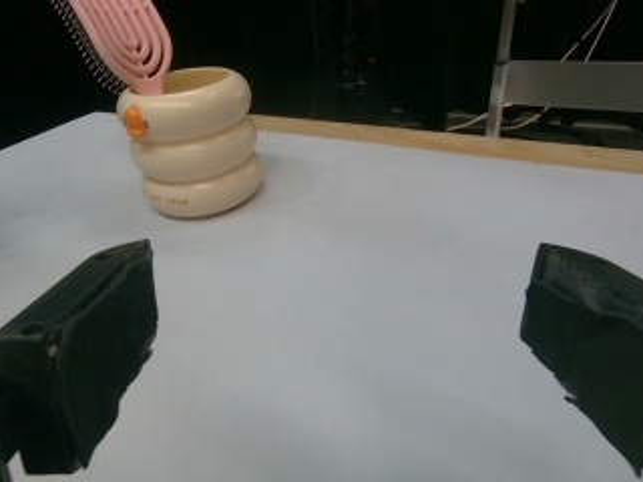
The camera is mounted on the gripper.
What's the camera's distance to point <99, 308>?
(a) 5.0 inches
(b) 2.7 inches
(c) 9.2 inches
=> b
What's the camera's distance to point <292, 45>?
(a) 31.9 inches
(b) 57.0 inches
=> b
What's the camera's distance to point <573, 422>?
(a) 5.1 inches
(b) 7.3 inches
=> b
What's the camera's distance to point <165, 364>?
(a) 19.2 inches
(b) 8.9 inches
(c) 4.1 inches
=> b
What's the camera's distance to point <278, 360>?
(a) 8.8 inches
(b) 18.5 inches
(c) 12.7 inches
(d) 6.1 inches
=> a
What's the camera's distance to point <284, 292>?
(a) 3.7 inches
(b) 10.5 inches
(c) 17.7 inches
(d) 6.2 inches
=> b
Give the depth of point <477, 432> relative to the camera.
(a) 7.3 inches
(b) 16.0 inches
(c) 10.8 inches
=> a
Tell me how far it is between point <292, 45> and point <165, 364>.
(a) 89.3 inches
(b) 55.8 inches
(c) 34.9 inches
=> b
